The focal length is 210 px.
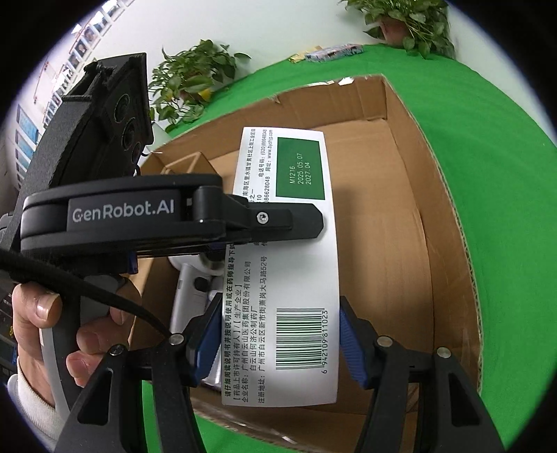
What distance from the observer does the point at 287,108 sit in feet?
0.875

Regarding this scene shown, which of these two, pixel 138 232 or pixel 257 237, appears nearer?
pixel 138 232

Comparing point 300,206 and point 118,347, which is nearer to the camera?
point 118,347

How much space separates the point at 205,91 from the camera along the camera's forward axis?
2.313 ft

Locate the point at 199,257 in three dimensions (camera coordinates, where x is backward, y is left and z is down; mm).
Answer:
(-176, 71, 14)

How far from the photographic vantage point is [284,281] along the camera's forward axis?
112mm

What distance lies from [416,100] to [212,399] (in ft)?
1.587

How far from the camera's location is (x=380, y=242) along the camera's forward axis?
169mm

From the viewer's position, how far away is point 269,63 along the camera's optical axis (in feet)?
2.513

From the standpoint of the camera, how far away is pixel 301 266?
0.378ft

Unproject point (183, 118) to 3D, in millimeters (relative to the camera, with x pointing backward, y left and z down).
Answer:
(-740, 419, -520)

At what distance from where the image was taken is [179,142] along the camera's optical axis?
1.121 feet

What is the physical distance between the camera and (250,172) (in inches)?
5.42

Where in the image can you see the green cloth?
[487,146]

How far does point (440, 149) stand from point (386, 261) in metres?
0.176

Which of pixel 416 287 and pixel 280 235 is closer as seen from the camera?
pixel 280 235

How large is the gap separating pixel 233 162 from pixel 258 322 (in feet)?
0.960

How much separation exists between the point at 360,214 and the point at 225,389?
0.577ft
